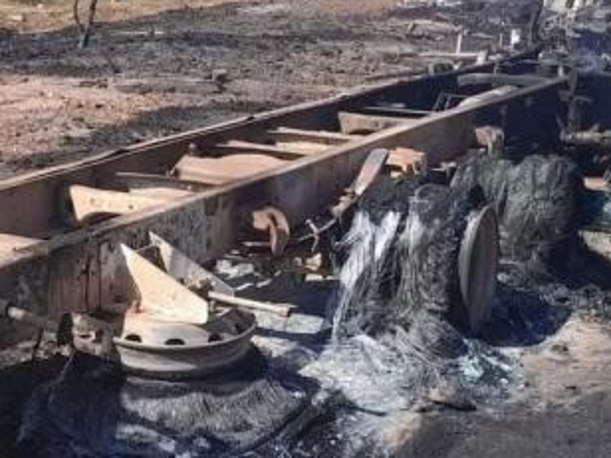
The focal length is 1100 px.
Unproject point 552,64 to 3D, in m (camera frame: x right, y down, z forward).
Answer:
(2.02, -1.34, 9.00)

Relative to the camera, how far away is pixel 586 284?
598 cm

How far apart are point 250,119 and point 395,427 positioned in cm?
254

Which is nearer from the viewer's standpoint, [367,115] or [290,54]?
[367,115]

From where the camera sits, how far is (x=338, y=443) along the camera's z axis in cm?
393

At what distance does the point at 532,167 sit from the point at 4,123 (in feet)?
18.3

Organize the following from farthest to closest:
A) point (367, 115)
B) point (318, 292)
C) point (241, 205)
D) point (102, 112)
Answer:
point (102, 112)
point (367, 115)
point (318, 292)
point (241, 205)

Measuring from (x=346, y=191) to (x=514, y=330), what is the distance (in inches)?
40.8

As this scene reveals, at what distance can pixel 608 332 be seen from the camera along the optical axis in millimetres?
5323

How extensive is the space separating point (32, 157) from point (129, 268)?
5.01 metres

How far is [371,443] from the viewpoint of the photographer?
3957mm

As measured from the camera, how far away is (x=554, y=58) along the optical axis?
9.67m

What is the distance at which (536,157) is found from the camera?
6.05 m

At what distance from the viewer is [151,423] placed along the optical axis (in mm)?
3604

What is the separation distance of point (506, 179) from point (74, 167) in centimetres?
238

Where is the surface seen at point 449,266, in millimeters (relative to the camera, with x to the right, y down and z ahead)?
(620, 163, 4740)

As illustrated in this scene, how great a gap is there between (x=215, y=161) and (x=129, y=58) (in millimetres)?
9938

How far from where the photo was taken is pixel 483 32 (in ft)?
62.4

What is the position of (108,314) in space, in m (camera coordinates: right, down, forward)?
(-0.67, 0.29, 3.72)

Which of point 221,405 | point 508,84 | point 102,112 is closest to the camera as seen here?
point 221,405

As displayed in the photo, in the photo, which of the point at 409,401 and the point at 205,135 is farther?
the point at 205,135

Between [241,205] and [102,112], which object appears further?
[102,112]

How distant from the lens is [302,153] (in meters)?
5.63
